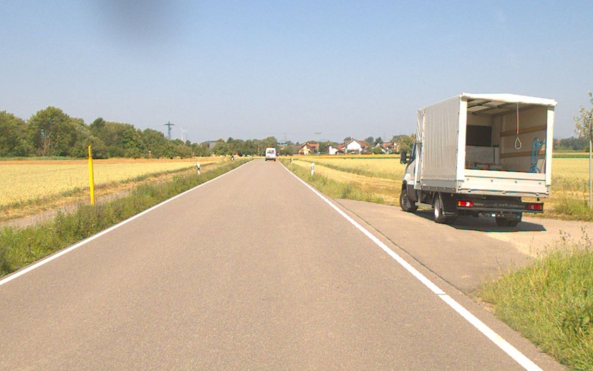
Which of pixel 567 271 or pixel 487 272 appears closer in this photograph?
pixel 567 271

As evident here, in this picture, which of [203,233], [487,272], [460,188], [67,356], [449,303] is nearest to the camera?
[67,356]

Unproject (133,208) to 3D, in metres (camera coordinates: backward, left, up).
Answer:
(-22.23, 4.50, -0.61)

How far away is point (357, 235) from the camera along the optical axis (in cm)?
1523

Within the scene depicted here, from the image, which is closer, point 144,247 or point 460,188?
point 144,247

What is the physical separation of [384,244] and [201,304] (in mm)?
6119

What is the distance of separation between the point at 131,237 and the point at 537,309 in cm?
943

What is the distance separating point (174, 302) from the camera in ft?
27.5

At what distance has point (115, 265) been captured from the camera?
1144 centimetres

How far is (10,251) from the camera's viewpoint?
11145mm

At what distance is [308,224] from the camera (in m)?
17.4

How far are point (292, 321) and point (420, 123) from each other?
15.2 m

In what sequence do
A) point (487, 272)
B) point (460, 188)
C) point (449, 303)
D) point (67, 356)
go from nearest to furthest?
1. point (67, 356)
2. point (449, 303)
3. point (487, 272)
4. point (460, 188)

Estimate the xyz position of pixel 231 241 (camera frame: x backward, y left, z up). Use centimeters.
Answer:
(-1397, 112, -91)

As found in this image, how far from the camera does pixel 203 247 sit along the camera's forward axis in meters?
13.2

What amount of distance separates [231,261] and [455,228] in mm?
7920

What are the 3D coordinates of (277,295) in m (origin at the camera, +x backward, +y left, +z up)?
(-8.65, 0.20, -1.12)

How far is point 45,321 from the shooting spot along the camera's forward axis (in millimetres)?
7611

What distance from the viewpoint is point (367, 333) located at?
692 cm

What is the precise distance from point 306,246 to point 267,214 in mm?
6644

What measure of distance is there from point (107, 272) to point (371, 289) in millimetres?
3736

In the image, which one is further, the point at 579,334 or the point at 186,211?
the point at 186,211

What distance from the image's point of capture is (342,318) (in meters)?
7.59
